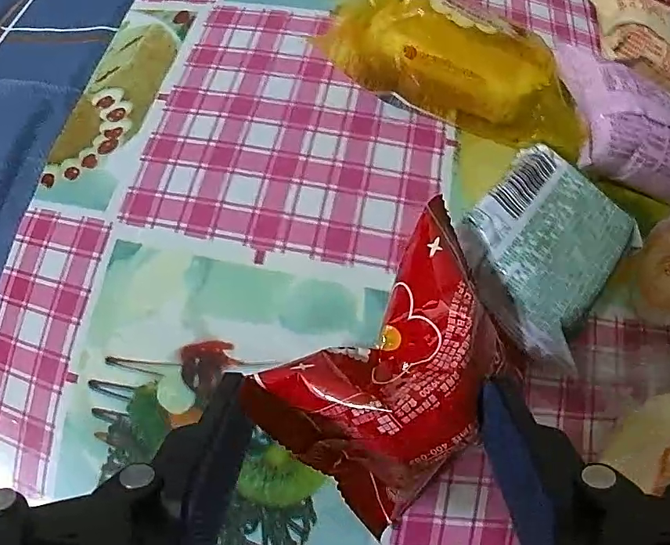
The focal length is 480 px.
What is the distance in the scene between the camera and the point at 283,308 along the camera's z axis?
0.17 meters

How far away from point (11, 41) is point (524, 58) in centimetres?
27.1

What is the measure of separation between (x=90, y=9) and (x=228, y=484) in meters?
0.26

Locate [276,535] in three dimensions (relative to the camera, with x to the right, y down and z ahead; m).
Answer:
(-0.020, 0.086, 0.140)

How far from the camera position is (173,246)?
0.567 feet

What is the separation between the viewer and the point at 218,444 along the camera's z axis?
93 mm

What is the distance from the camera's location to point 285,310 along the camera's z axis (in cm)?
16.6

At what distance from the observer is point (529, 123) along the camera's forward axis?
167mm

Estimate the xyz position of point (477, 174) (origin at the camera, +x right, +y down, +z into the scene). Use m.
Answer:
(0.057, -0.040, 0.186)

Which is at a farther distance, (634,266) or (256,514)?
(634,266)

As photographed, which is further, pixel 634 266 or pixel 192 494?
pixel 634 266

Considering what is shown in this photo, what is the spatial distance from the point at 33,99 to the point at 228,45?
0.10 meters

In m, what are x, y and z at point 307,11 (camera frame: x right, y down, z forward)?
(-0.015, -0.129, 0.214)

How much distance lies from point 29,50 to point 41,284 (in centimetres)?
14.3

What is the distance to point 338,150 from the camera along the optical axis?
18.8 centimetres

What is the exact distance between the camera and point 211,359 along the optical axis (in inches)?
6.29

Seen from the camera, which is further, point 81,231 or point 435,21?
point 81,231

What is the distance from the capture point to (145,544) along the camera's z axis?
6.6 cm

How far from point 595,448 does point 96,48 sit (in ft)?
0.94

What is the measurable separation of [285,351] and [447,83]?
113 millimetres

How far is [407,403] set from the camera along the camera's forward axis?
0.11 m

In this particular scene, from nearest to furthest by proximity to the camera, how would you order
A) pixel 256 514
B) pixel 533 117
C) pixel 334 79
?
pixel 256 514, pixel 533 117, pixel 334 79

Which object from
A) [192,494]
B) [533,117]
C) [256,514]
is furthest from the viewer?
[533,117]
